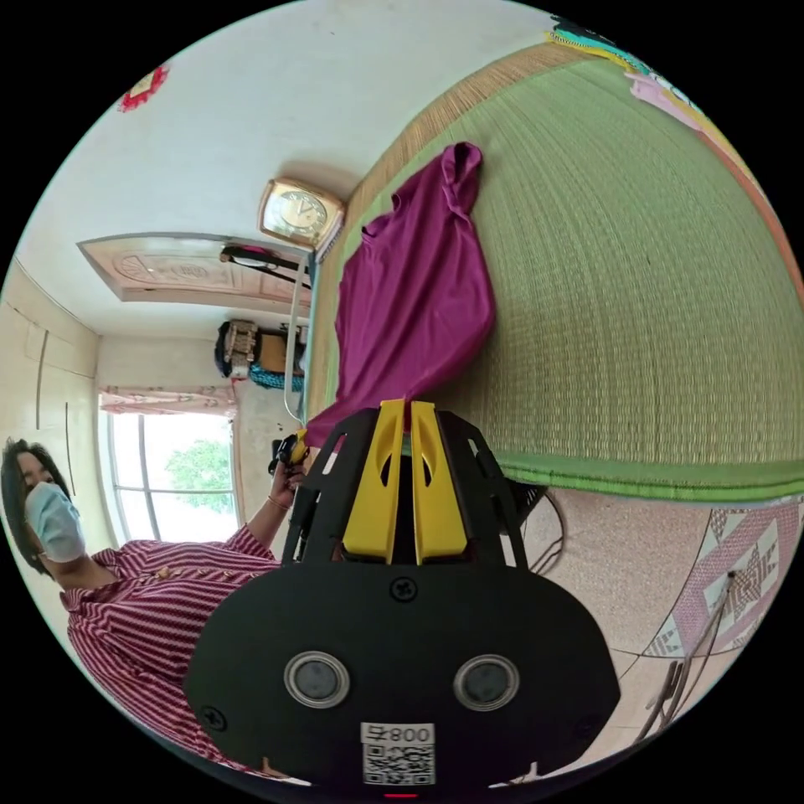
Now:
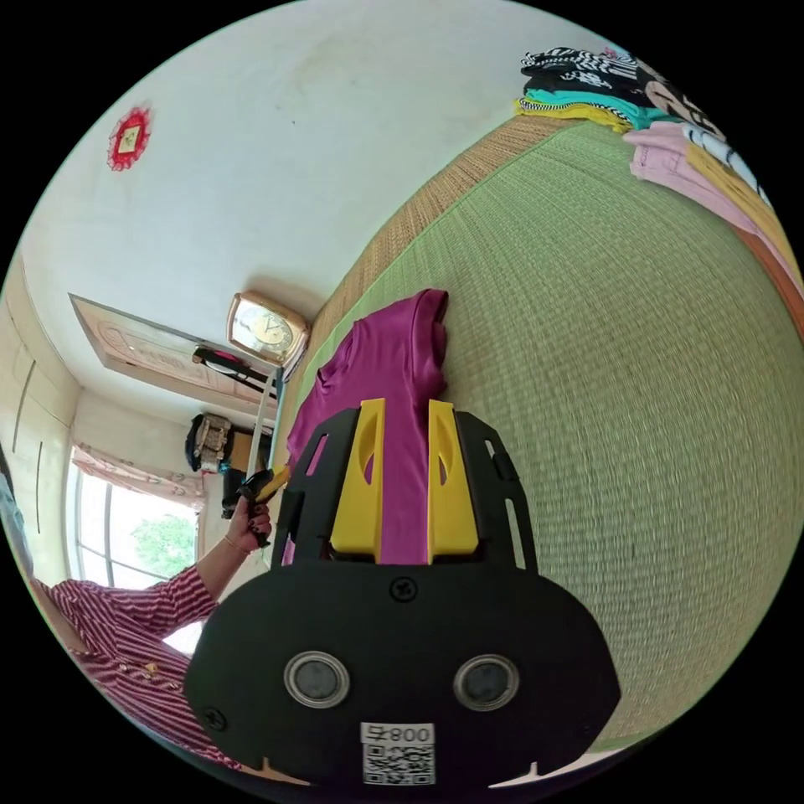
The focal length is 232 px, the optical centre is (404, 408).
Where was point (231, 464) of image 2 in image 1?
[262, 365]
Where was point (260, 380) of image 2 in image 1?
[291, 268]
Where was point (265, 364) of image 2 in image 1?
[297, 250]
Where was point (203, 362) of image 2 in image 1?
[231, 259]
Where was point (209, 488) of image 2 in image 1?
[241, 395]
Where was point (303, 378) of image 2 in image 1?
[343, 249]
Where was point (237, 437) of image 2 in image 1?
[265, 339]
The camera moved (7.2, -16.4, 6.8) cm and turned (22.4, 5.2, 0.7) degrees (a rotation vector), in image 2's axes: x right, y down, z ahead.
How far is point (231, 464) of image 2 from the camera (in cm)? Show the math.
In image 1: (262, 365)
Lens distortion: too large to triangulate
Depth by eye ≈ 194.4 cm
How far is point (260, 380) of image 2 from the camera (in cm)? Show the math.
In image 1: (291, 268)
Lens distortion: too large to triangulate
Depth by eye ≈ 123.6 cm
